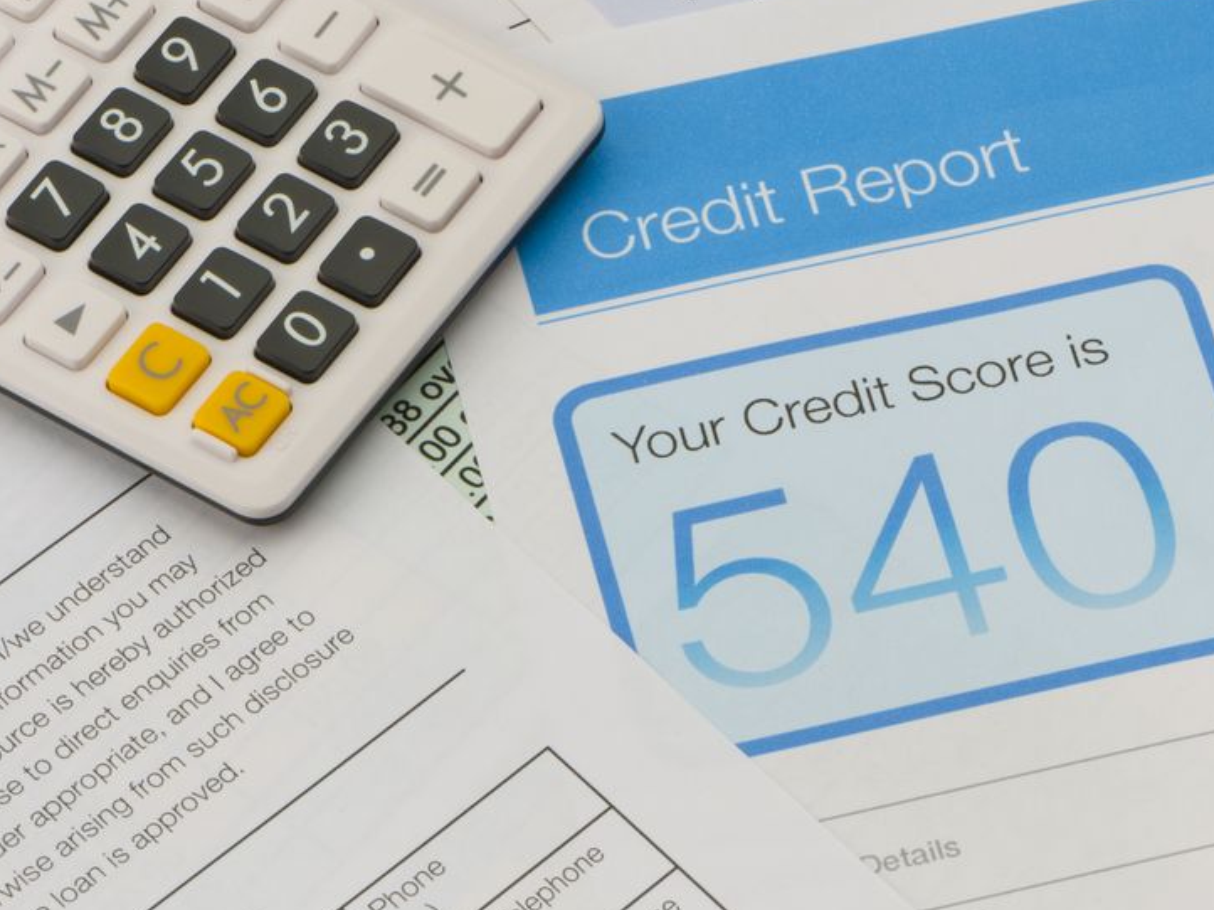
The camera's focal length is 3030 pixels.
**Question:** how long is the thing, the plus key near <448, 91>
[1] 2.0 centimeters
[2] 4.0 centimeters
**Answer:** [1]

